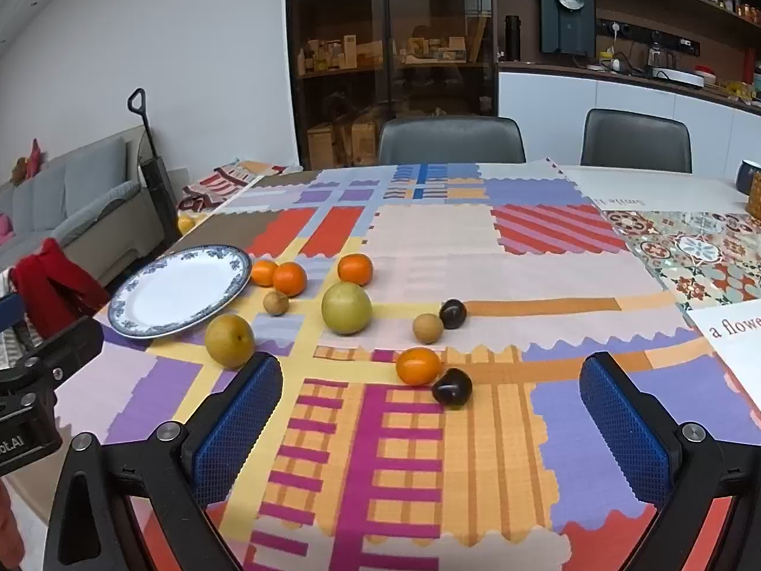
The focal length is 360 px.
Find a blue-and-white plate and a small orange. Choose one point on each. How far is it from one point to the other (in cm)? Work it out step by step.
Blue-and-white plate: at (185, 286), depth ≈ 39.6 cm
Small orange: at (355, 267), depth ≈ 38.7 cm
Gap across the image ≈ 24.3 cm
Depth gap = 39.6 - 38.7 = 0.9 cm
Distance = √(gap across the image² + depth gap²) = √(24.3² + 0.9²) = 24.3 cm
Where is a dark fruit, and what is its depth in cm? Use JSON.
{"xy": [453, 389], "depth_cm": 24.7}
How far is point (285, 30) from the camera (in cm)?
118.5
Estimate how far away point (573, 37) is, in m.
1.384
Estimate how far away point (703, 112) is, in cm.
117.2
